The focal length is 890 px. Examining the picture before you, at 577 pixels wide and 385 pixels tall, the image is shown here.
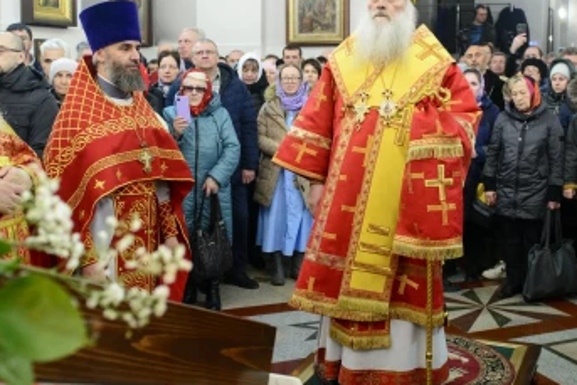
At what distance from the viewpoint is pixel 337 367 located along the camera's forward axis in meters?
3.93

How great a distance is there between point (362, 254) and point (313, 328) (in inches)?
79.1

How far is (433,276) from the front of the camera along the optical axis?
12.4ft

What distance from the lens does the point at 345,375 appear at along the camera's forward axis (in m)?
3.81

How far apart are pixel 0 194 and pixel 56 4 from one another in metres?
8.03

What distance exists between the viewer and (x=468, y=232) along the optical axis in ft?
23.7

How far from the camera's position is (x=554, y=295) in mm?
6498

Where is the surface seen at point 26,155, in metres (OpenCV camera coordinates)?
(-0.95, -0.14, 3.30)

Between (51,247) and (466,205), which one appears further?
(466,205)

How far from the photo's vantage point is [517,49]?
11.9m

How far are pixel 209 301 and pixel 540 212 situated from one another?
2501 mm

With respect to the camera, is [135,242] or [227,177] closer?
[135,242]

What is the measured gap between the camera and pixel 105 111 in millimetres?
3639

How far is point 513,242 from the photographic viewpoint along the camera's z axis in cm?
667

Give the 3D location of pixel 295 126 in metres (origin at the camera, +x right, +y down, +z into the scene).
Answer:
(0.03, -0.30, 4.03)

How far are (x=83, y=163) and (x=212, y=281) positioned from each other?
9.10ft

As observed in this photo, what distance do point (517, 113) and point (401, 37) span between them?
293 centimetres

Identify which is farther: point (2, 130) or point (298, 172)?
point (298, 172)

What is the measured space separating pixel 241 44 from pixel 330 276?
8150 millimetres

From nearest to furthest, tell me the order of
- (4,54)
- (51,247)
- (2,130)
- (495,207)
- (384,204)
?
1. (51,247)
2. (2,130)
3. (384,204)
4. (4,54)
5. (495,207)

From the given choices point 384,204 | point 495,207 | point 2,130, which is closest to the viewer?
point 2,130

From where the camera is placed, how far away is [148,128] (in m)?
3.76

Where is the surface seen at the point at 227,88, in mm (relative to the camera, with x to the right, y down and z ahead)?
(-458, -795, 6804)
